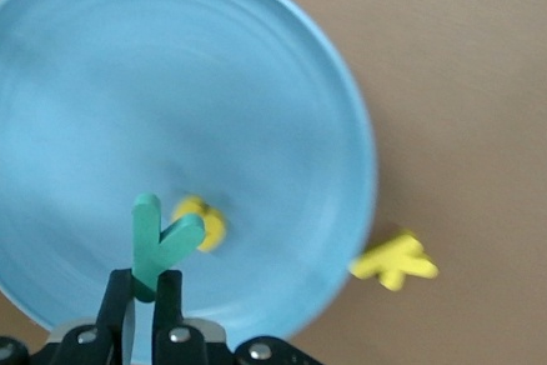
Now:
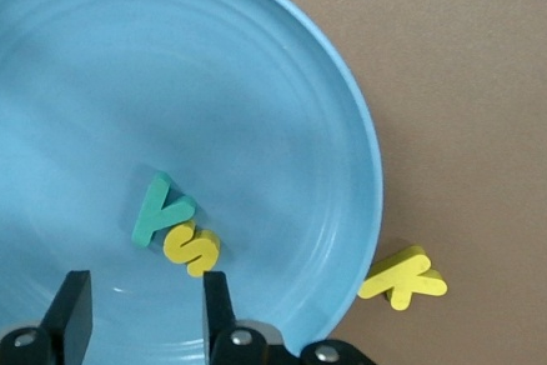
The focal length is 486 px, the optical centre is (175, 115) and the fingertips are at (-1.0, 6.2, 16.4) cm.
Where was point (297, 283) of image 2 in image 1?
[296, 261]
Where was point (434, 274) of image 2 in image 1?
[426, 258]
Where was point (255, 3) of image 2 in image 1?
[261, 3]
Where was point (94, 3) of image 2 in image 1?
[117, 0]
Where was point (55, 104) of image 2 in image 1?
[80, 92]
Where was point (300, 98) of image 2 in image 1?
[302, 91]
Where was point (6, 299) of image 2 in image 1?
[30, 267]
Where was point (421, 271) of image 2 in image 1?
[414, 255]
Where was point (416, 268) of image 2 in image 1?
[409, 251]
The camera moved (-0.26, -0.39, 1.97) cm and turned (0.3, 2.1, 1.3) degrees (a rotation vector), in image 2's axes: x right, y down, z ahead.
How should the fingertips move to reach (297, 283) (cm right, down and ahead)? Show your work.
Same point in image 1: (296, 261)
Lens distortion: small
Corrected for the turn = (296, 261) rotated by (-0.3, -2.1, -1.3) degrees = (281, 260)
Shift in y = 260 − 283 = -23 px
Pixels from centre = 260 − 115 = 145 px
Depth = (focal length × move down − pixels from centre × move ahead) ÷ shift = (486 × (-0.39) − 145 × 1.97) ÷ (-23) = (-189.54 − 285.65) ÷ (-23) = -475.19 ÷ (-23) = 20.7 cm
Right of the camera = (x − centre x) × depth ÷ focal length = (297 − 175) × 20.7 ÷ 486 = 5.2 cm
Down from the camera = (y − centre y) × depth ÷ focal length = (283 − 115) × 20.7 ÷ 486 = 7.2 cm
Offset = (right, down, depth) − fingertips = (5.2, 7.2, 20.7) − (-1.0, 6.2, 16.4) = (6.2, 1.0, 4.3) cm
Would closing now pinch that exact spot? no
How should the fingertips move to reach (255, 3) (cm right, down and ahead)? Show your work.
Same point in image 1: (261, 3)
Lens distortion: small
Corrected for the turn = (261, 3) rotated by (-0.3, -2.1, -1.3) degrees = (240, 5)
Shift in x = 240 − 255 = -15 px
Pixels from centre = 240 − 175 = 65 px
Depth = (focal length × move right − pixels from centre × move ahead) ÷ shift = (486 × (-0.26) − 65 × 1.97) ÷ (-15) = (-126.36 − 128.05) ÷ (-15) = -254.41 ÷ (-15) = 17.0 cm
Right of the camera = (x − centre x) × depth ÷ focal length = (255 − 175) × 17.0 ÷ 486 = 2.8 cm
Down from the camera = (y − centre y) × depth ÷ focal length = (3 − 115) × 17.0 ÷ 486 = -3.9 cm
Offset = (right, down, depth) − fingertips = (2.8, -3.9, 17.0) − (-1.0, 6.2, 16.4) = (3.8, -10.1, 0.6) cm
Would closing now pinch that exact spot? no
